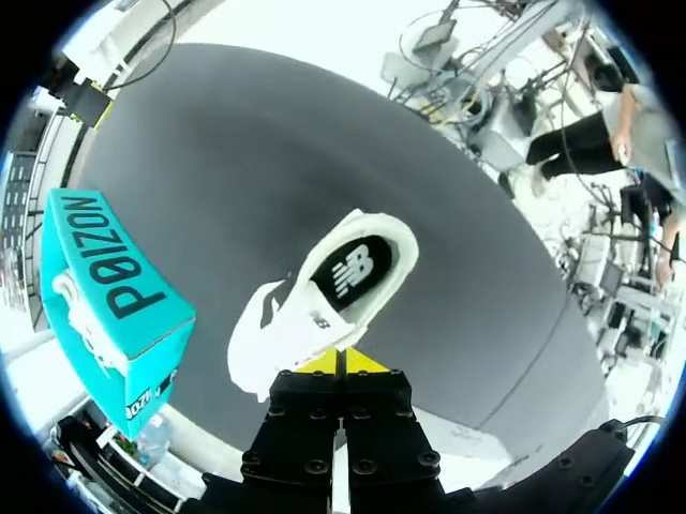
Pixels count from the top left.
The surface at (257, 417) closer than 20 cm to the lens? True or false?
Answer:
false
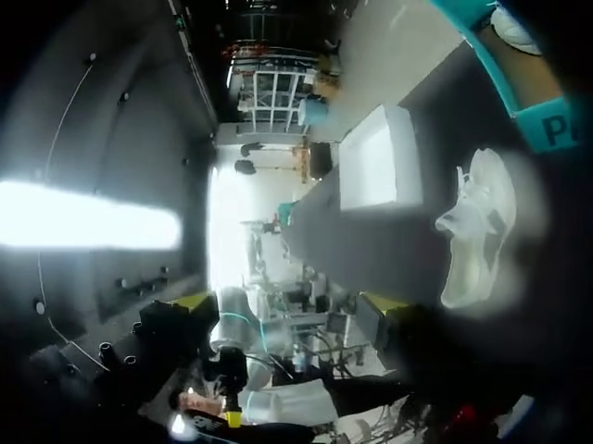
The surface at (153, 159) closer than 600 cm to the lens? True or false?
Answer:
true
